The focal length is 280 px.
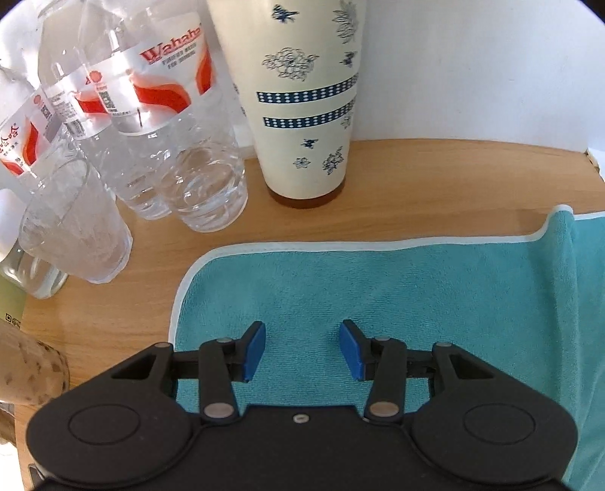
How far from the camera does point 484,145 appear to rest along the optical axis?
235 millimetres

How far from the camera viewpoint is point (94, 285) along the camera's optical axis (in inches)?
7.95

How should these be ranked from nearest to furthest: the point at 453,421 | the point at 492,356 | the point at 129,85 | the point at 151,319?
the point at 453,421
the point at 129,85
the point at 492,356
the point at 151,319

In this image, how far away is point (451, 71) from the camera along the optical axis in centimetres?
18.2

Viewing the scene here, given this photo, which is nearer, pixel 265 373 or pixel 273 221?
pixel 265 373

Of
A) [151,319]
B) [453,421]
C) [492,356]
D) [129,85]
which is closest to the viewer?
[453,421]

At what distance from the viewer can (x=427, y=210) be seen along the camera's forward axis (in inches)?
7.98

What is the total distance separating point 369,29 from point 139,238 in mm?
256

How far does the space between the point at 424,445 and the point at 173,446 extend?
51mm

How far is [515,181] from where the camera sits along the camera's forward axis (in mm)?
210

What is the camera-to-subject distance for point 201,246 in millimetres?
207

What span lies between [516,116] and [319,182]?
0.791 feet

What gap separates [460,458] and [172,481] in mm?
55

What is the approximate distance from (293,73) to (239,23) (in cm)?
3.7

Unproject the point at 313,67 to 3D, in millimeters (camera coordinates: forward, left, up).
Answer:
(113, -5, 91)

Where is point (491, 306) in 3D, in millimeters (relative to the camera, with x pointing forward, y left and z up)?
(158, -126, -32)

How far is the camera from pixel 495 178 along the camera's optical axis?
213 mm

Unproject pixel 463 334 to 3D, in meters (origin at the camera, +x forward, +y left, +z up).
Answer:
(0.153, -0.100, -0.048)

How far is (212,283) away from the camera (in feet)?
0.61

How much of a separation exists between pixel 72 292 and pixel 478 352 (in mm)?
336

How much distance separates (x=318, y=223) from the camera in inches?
8.12

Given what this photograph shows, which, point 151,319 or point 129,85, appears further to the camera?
point 151,319

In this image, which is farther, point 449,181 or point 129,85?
point 449,181
